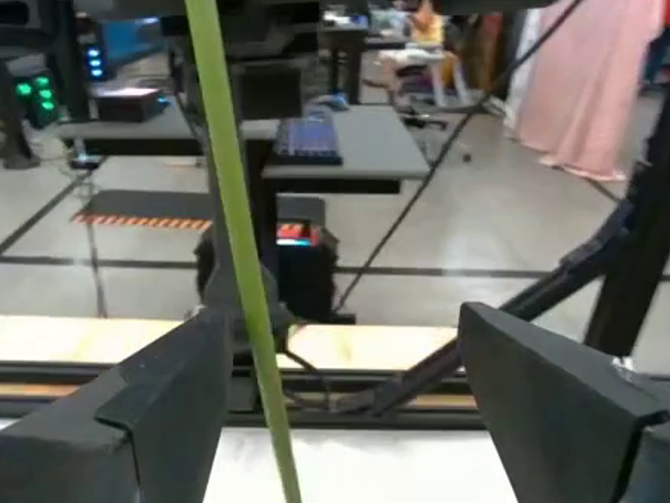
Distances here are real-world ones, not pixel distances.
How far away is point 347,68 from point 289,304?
2166mm

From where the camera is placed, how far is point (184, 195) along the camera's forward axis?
3283 mm

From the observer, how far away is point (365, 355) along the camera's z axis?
63.1 cm

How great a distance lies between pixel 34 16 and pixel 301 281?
171.2 cm

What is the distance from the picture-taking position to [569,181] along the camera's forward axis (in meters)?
3.797

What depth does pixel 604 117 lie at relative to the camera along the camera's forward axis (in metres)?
3.579

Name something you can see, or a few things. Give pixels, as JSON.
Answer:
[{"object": "thin green stem", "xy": [241, 273]}]

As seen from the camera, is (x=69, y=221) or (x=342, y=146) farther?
(x=69, y=221)

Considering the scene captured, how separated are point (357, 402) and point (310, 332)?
159mm

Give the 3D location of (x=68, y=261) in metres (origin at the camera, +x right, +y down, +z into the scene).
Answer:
(-1.388, 0.052, 2.480)

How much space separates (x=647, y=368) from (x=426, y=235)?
1.276 m

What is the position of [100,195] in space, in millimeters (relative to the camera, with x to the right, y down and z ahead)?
(-1579, -377, 3223)

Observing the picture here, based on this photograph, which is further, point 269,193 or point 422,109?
point 422,109

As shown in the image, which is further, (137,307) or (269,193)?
(137,307)

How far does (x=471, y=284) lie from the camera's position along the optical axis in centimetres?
249.6

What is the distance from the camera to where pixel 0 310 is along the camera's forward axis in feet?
6.872

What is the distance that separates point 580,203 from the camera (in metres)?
3.445

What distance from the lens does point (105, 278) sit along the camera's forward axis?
2.364 meters
